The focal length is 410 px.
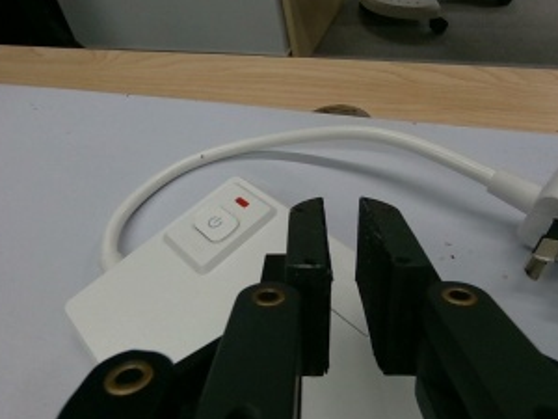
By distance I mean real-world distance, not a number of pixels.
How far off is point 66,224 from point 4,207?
0.048 metres

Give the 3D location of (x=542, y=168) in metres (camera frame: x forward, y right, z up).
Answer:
(0.181, 0.124, 0.019)

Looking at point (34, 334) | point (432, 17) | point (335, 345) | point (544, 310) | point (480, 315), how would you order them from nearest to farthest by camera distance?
point (480, 315), point (335, 345), point (544, 310), point (34, 334), point (432, 17)

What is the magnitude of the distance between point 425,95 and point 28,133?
0.897 ft

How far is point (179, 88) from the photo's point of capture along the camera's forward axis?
0.335 m

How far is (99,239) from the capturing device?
0.205m

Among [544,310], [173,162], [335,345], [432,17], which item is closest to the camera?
[335,345]

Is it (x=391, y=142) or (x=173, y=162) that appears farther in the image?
(x=173, y=162)

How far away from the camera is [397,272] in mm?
73

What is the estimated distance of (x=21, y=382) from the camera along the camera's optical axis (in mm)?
161

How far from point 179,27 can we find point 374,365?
5.155ft

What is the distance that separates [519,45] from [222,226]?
1.622m

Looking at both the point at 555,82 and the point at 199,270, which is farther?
the point at 555,82

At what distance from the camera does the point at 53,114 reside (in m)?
0.299

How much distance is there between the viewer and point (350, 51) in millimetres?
1550

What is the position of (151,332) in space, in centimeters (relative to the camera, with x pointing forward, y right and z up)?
(13.6, -4.2, -4.0)

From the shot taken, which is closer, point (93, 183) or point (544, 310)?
point (544, 310)

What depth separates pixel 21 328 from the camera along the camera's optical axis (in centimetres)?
17.8

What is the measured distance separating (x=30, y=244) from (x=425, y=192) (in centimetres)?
19.7

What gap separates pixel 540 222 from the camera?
0.139 m

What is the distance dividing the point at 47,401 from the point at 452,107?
26.3cm

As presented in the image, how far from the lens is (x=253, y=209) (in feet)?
0.532

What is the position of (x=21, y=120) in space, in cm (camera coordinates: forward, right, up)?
(30.2, -18.5, 6.4)
